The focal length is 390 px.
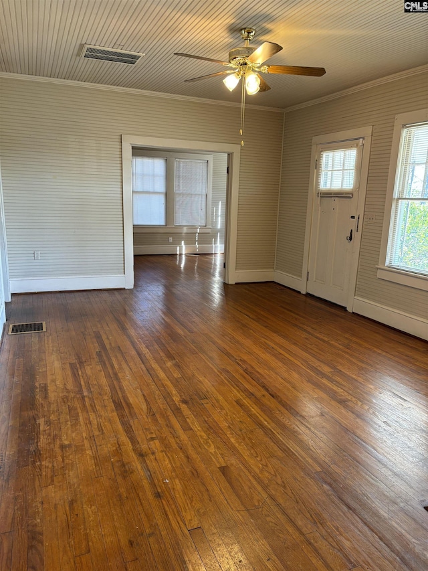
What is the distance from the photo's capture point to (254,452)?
2396 millimetres

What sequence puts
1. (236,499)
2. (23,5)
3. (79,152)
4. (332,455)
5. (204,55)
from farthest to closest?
(79,152) > (204,55) > (23,5) > (332,455) > (236,499)

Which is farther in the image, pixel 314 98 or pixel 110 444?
pixel 314 98

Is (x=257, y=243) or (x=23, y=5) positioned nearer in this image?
(x=23, y=5)

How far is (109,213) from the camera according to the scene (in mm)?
6027

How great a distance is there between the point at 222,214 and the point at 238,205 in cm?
381

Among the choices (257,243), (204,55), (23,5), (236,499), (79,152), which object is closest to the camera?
(236,499)

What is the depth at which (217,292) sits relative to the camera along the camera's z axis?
21.0 feet

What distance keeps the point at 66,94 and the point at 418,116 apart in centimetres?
454

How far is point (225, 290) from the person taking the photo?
6.52 metres

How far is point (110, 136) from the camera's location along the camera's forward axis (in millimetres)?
5812

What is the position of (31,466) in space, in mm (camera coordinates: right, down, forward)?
(-1032, 1022, 2205)

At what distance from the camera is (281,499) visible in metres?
2.03

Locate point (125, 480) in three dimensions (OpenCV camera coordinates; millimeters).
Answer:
(-482, 1058, 2125)

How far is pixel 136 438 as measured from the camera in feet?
8.18

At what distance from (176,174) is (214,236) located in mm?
1894

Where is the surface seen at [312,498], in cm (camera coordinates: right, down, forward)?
(51, 111, 203)

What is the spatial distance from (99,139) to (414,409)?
526 cm

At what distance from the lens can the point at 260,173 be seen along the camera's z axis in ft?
22.3

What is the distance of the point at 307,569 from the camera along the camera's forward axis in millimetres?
1630

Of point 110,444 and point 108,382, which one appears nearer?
point 110,444

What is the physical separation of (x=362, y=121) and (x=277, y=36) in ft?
6.47

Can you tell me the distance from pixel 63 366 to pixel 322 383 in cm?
227
